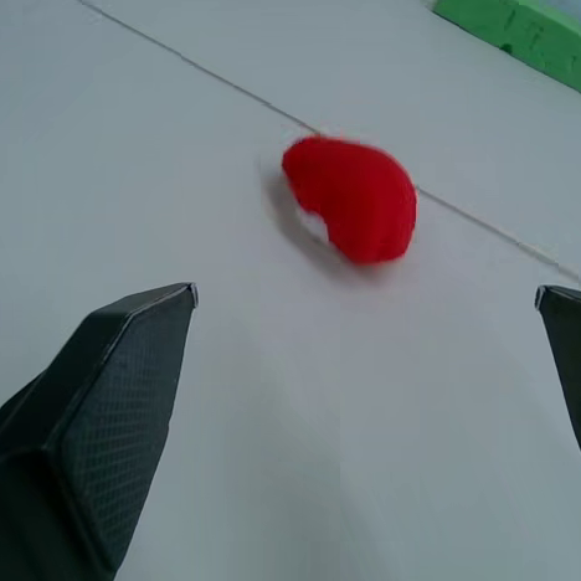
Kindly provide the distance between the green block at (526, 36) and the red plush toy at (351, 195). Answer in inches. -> 17 in
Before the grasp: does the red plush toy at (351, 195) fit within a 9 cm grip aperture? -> yes
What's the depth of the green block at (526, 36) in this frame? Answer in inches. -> 20 in
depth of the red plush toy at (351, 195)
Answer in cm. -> 20 cm
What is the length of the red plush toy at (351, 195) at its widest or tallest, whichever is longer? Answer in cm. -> 7 cm
